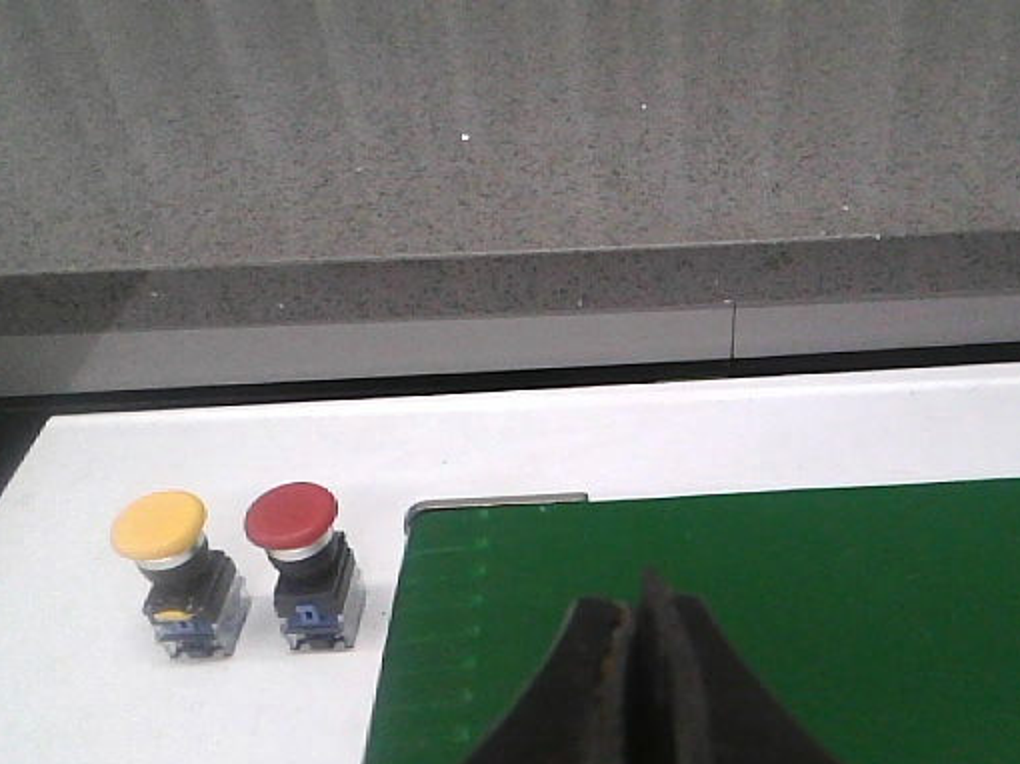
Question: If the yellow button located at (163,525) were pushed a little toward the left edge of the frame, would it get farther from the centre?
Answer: yes

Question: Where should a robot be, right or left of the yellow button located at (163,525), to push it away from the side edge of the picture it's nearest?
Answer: left

